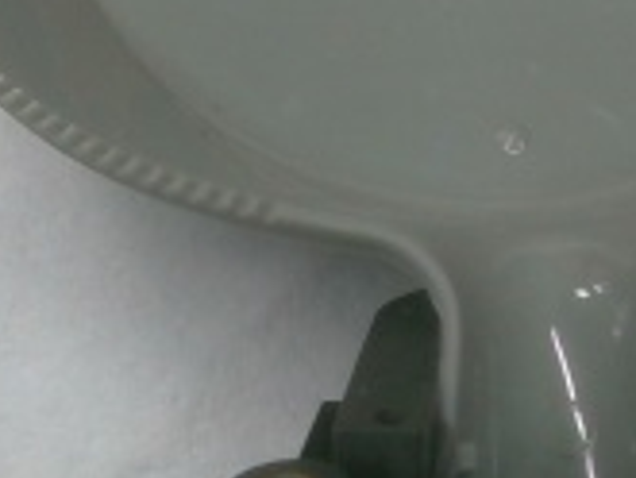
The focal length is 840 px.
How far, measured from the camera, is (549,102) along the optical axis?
117mm

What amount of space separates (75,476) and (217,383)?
0.079ft

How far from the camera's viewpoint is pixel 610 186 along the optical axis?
0.108m

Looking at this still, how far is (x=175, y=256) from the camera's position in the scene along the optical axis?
5.57 inches

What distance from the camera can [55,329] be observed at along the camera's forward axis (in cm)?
14.0

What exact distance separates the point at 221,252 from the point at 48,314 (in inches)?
1.10

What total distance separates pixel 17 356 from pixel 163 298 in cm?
2.3

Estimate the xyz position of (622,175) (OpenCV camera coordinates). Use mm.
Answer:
(41, -9, 109)

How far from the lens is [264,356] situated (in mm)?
133

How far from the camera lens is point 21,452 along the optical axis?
133mm

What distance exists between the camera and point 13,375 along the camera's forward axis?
13.8 cm

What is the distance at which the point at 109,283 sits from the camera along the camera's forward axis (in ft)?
0.464

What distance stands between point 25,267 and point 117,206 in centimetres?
1.7

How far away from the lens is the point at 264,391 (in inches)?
5.15

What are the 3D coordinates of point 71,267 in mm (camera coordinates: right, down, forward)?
(-38, 5, 143)

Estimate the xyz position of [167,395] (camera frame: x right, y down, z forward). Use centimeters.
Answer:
(-2.2, 2.4, 13.3)
